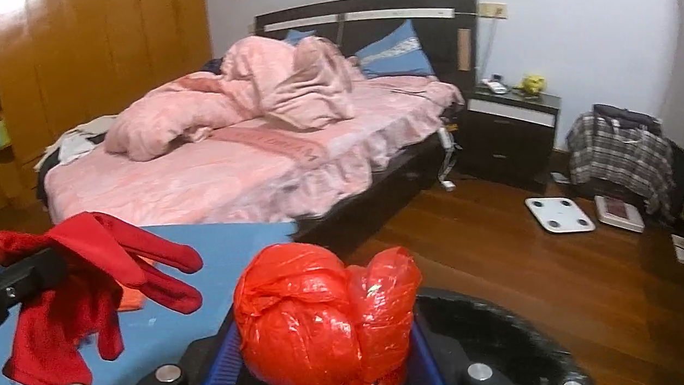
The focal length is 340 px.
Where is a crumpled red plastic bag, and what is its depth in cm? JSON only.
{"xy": [323, 325], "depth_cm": 9.3}
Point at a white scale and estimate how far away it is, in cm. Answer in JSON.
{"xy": [558, 213], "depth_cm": 130.6}
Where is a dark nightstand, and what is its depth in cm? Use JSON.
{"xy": [509, 128], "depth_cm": 144.4}
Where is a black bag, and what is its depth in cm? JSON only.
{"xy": [502, 325], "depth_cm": 30.6}
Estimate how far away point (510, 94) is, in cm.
143.5
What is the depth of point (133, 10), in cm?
242.6
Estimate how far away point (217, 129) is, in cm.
125.1
